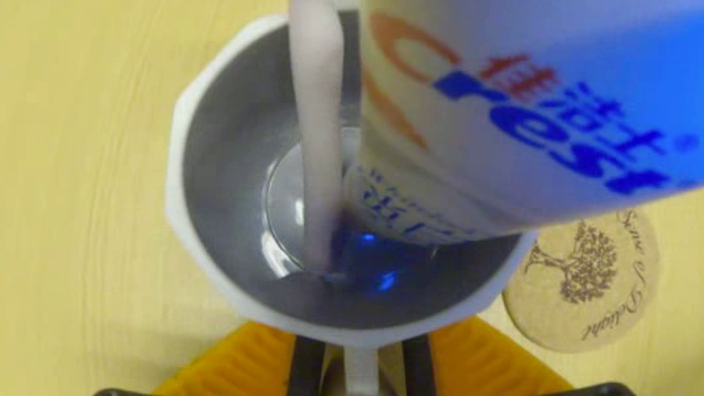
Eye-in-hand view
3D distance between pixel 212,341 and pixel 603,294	19.4 cm
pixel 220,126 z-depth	9.7 cm
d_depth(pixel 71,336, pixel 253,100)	6.2 cm
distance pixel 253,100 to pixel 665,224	23.8 cm
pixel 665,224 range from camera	20.2 cm
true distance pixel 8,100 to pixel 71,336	16.1 cm
